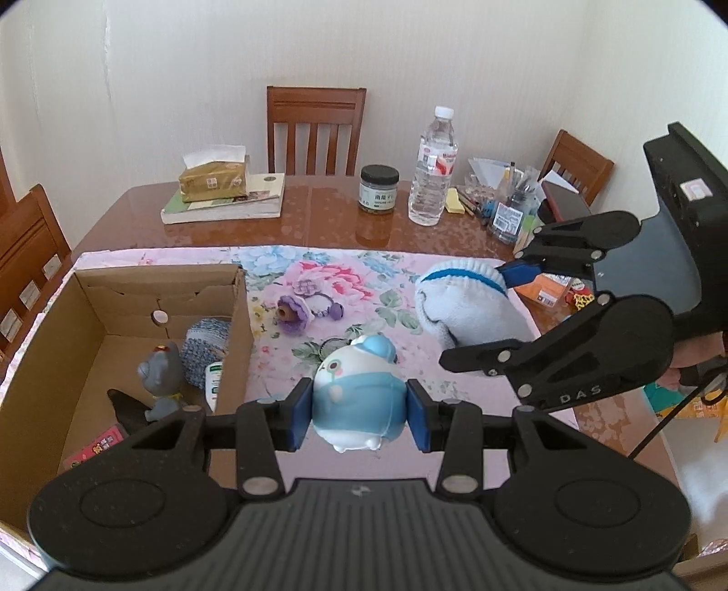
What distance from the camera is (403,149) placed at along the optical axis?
1.332 meters

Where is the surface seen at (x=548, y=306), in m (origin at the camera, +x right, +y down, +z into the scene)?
(0.287, 0.000, 0.459)

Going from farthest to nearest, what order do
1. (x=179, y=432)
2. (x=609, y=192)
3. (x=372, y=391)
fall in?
(x=609, y=192), (x=372, y=391), (x=179, y=432)

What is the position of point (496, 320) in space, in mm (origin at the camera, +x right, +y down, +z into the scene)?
(82, 9, 193)

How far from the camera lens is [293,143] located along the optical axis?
1.226 metres

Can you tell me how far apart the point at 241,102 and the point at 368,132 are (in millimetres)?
539

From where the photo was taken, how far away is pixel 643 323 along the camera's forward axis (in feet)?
0.396

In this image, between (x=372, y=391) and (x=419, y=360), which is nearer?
(x=372, y=391)

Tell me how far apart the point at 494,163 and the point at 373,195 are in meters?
0.983

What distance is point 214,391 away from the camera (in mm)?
293

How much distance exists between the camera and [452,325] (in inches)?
7.93

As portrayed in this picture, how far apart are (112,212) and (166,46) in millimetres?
909

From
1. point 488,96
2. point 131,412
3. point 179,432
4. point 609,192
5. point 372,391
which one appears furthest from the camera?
point 488,96

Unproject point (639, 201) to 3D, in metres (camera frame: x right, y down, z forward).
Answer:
(0.975, -0.365, 0.834)

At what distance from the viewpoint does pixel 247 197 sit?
0.593 metres

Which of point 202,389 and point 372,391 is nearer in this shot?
point 372,391

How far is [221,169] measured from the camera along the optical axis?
0.555m

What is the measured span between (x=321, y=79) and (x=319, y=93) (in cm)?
7.1

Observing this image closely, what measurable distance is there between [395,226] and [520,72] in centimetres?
115.7

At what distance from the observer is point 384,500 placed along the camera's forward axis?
0.056m

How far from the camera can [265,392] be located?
33.6cm

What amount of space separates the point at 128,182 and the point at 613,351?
5.862 feet

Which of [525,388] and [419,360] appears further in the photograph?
[419,360]
